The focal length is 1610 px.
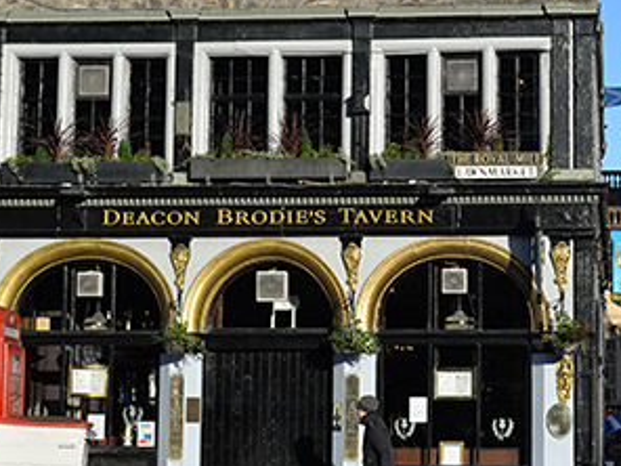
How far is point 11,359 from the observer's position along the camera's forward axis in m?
20.7

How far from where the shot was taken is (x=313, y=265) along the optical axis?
78.0 ft

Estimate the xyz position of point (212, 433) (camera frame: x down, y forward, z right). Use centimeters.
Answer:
(294, 2386, -142)

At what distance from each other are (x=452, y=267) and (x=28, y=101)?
7.12 metres

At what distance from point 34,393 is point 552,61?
9174 millimetres

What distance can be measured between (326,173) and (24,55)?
17.1ft

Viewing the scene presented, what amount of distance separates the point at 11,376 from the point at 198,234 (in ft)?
14.2

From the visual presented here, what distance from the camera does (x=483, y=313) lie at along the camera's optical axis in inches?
928

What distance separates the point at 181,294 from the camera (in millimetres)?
23962

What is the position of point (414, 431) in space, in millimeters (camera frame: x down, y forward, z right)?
(2893, 23542, 1518)

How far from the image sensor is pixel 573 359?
22971mm

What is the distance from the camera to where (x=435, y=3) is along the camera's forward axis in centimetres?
2414

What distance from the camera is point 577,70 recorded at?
23.6 metres

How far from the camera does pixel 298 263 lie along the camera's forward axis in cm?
2390

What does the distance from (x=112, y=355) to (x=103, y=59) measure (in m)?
4.57

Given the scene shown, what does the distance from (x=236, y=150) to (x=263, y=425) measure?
13.5 feet

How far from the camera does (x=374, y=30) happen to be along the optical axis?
2420cm

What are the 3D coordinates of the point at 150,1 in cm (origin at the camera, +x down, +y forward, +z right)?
(-357, 2487, -247)
